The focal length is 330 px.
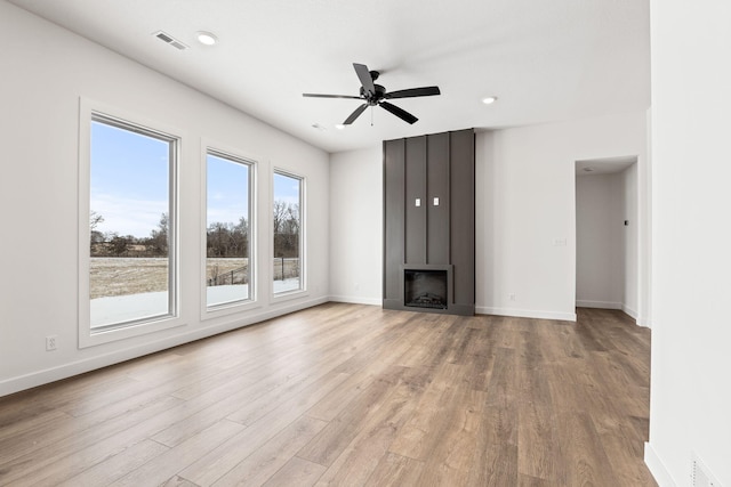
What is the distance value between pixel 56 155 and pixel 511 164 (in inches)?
224

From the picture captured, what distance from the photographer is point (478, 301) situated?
18.3 feet

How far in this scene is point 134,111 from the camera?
339 centimetres

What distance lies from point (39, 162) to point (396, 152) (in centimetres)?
468

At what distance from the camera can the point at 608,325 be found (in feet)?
15.5

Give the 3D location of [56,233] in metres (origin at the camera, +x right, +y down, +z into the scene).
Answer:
(-2.63, -0.09, 2.81)

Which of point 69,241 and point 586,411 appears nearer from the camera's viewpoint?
point 586,411

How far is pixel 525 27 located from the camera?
2.85 metres

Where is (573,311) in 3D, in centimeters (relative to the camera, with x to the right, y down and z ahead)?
(319, 105, 505)

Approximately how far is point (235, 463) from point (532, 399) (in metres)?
2.05

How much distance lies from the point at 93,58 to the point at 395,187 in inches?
168

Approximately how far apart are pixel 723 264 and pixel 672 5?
1209 millimetres

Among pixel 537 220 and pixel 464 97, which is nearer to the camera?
pixel 464 97

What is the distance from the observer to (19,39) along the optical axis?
2611 mm

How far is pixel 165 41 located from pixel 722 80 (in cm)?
385

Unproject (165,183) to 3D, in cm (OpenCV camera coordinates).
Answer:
(-233, -70, 384)

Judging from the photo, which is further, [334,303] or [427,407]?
[334,303]

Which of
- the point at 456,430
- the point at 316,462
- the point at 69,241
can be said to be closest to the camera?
the point at 316,462

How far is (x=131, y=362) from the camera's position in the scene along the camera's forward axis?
325 centimetres

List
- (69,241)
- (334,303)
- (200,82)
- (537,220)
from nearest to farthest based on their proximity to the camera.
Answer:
(69,241), (200,82), (537,220), (334,303)

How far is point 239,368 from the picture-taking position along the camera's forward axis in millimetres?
3047

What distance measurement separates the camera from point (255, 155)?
4922 mm

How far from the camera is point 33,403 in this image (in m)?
2.38
